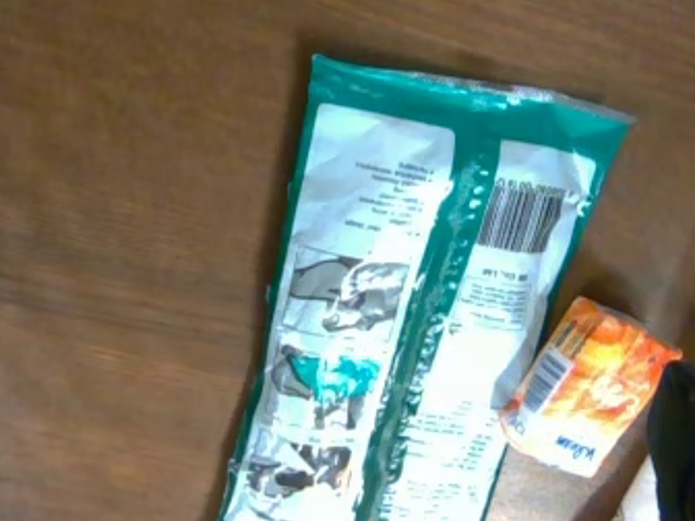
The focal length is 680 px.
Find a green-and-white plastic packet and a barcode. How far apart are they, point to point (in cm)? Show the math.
Green-and-white plastic packet: at (451, 168), depth ~ 28.1 cm
Barcode: at (526, 205), depth ~ 29.0 cm
Gap in the image plane ~ 3.8 cm
Depth gap = 29.0 - 28.1 = 0.9 cm
Straight-line distance = sqrt(gap in the image plane**2 + depth gap**2) = sqrt(3.8**2 + 0.9**2) = 3.9 cm
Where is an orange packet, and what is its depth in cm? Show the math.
Location: (580, 397)
Opposite edges: (540, 459), (632, 321)
Size in the image = sqrt((632 - 540)**2 + (459 - 321)**2) = 166 px
Physical size ~ 7.7 cm
Distance = focal length * physical size / size in the image = 680 * 7.7 / 166 = 31.5 cm
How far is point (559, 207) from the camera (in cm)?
29.3
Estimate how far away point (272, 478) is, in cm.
32.0
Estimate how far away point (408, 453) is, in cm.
32.4
